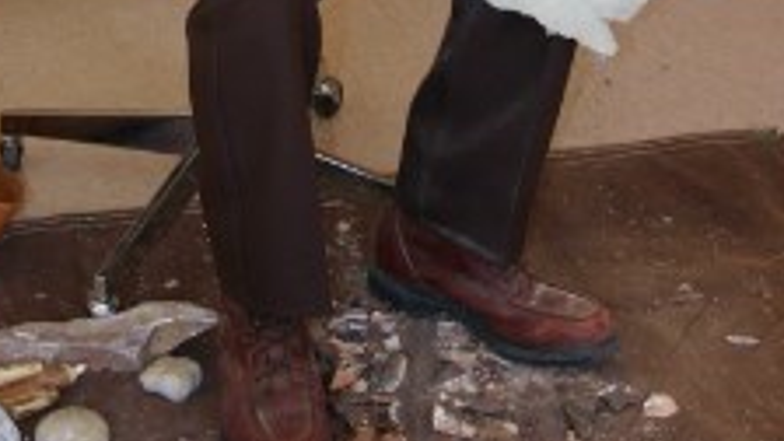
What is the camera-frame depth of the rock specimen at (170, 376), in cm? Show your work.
Opposite edges: (138, 379), (202, 379)
Physical span across the line of sight ~ 6.5 cm
Span in the image = 202 - 138 = 64 px
Focal length ~ 2210 px
Distance from the camera = focal length * physical span / span in the image = 2210 * 6.5 / 64 = 224.5 cm
